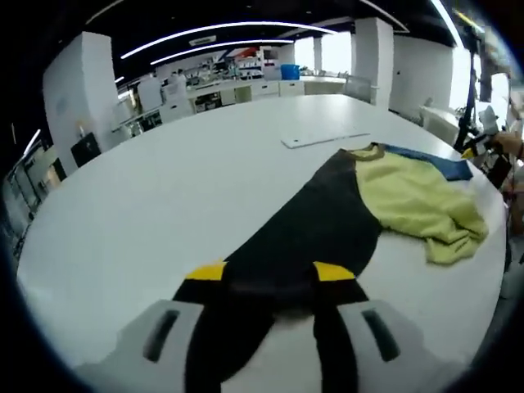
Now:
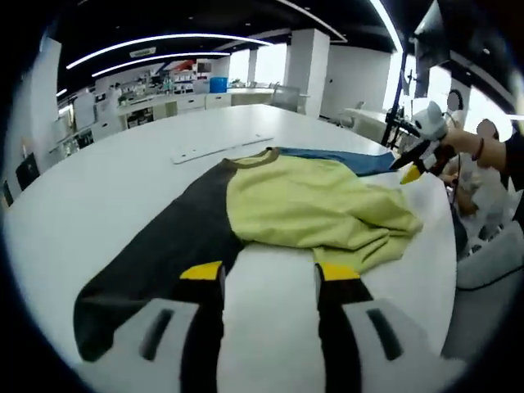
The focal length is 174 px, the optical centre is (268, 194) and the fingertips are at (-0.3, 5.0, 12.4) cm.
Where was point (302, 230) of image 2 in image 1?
[421, 222]
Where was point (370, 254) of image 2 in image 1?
[457, 249]
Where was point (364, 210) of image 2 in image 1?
[455, 211]
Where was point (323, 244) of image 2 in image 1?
[433, 236]
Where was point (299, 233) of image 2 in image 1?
[420, 224]
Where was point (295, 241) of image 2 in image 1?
[419, 230]
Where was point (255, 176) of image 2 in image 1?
[374, 169]
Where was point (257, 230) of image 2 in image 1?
[392, 218]
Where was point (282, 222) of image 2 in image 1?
[407, 213]
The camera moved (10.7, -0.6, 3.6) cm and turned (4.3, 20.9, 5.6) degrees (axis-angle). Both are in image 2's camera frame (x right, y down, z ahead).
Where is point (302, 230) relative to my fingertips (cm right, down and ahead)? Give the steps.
Same point in image 1: (421, 222)
Lens distortion: too large to triangulate
Estimated depth: about 20.3 cm
Right of the camera: about 4.1 cm
Down from the camera: about 4.3 cm
From the fingertips = (right, down, depth) - fingertips = (4.1, 4.3, 20.3) - (-0.3, 5.0, 12.4) = (4.4, -0.7, 7.9) cm
Would the fingertips close on that exact spot? no
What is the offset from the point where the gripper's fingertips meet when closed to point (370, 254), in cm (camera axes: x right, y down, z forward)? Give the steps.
Same point in image 1: (457, 249)
Lens distortion: too large to triangulate
Estimated depth: about 18.7 cm
Right of the camera: about 13.2 cm
Down from the camera: about 7.7 cm
From the fingertips = (right, down, depth) - fingertips = (13.2, 7.7, 18.7) - (-0.3, 5.0, 12.4) = (13.5, 2.7, 6.3) cm
Would the fingertips close on that exact spot? no
